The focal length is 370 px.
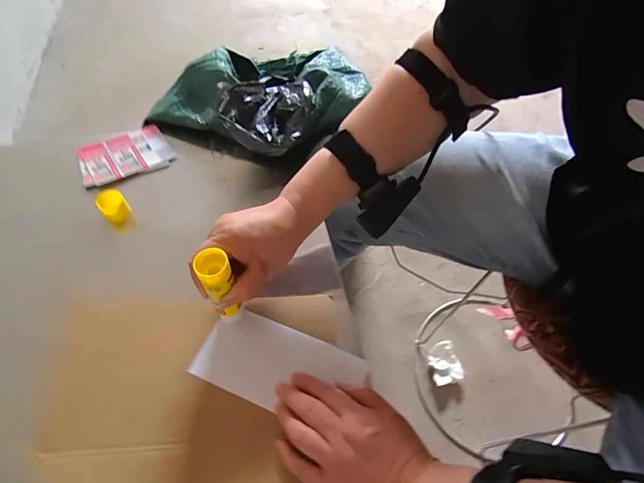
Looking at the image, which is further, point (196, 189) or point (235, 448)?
point (196, 189)

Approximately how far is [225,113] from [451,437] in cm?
75.5

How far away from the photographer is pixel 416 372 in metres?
0.866

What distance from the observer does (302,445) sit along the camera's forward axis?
1.031ft

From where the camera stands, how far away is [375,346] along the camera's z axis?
90.3 cm

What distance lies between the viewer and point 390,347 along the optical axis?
2.966ft

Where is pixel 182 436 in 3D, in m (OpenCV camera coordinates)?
(-0.128, 0.179, 0.342)

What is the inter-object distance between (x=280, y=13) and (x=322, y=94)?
1.679 metres

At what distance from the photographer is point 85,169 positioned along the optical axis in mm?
519

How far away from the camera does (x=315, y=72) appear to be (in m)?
0.565

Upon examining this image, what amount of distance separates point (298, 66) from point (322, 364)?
2.019ft

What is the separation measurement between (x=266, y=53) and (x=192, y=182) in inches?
55.93

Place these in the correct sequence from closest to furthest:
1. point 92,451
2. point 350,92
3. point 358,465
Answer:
1. point 358,465
2. point 92,451
3. point 350,92

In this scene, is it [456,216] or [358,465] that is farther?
[456,216]

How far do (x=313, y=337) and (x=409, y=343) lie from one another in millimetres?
573

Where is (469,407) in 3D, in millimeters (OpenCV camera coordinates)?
(323, 364, 818)

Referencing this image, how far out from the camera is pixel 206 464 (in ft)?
1.071

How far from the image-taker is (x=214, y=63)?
0.569 meters

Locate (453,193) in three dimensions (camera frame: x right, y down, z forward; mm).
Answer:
(165, -60, 467)

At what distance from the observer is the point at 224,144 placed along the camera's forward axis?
55.5 cm

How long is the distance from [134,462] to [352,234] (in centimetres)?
38.9

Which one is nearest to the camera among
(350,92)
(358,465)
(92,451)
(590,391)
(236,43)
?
(358,465)

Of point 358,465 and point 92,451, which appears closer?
point 358,465
